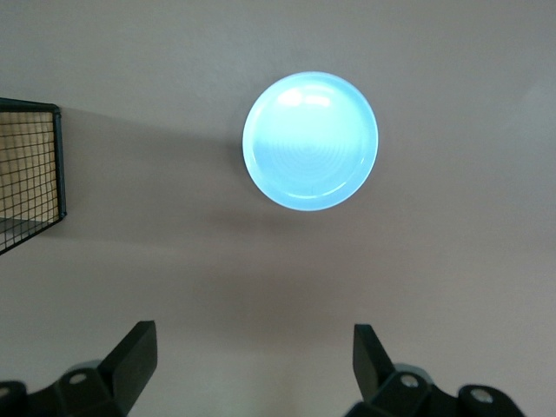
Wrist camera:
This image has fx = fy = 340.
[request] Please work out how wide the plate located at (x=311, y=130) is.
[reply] 18.6 cm
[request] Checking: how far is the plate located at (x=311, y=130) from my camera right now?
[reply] 46.7 cm
